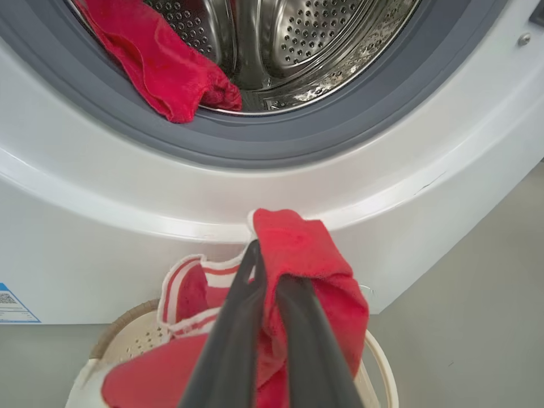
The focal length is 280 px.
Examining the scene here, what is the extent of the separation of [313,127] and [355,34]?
317 mm

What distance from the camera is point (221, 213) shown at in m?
0.262

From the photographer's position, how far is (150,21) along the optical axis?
0.759 ft

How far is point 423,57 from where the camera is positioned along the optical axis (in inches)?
7.36

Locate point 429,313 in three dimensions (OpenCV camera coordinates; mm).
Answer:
(277, 193, 481)

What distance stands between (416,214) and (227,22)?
38.1cm

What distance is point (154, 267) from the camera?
281 millimetres

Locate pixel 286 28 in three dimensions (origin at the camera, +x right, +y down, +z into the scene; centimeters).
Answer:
(2.3, -28.1, 43.5)

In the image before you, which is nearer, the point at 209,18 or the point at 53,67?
the point at 53,67

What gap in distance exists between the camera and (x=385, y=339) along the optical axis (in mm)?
431

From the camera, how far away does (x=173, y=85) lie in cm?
21.8

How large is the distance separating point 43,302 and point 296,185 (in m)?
0.300

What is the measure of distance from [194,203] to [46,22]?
154 millimetres

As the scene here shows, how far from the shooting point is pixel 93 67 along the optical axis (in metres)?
0.173

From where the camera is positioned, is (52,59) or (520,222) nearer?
(52,59)

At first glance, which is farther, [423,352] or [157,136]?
[423,352]

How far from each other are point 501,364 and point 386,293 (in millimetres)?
246

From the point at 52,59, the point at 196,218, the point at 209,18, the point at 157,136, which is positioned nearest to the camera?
the point at 52,59

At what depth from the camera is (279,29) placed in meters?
0.434

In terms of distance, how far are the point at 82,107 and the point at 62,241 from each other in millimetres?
125

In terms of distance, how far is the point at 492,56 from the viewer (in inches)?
7.30

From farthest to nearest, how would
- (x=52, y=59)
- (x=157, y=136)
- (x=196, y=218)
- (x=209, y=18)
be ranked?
1. (x=209, y=18)
2. (x=196, y=218)
3. (x=157, y=136)
4. (x=52, y=59)

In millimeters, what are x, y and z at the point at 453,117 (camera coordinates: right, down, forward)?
(147, -70, 217)
